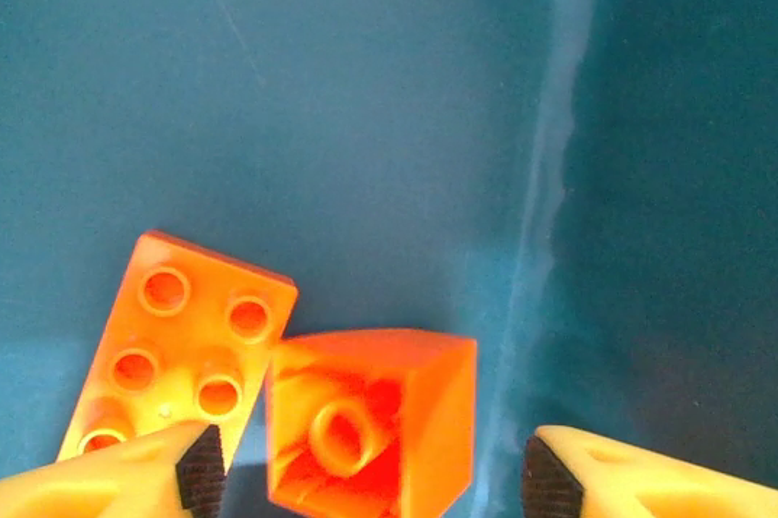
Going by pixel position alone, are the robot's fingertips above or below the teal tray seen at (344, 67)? In the photo, the robot's fingertips are below the teal tray seen at (344, 67).
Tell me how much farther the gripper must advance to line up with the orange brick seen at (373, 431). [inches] The orange brick seen at (373, 431): 0.3 in.
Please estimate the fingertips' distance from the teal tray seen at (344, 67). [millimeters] I estimate 74 mm.
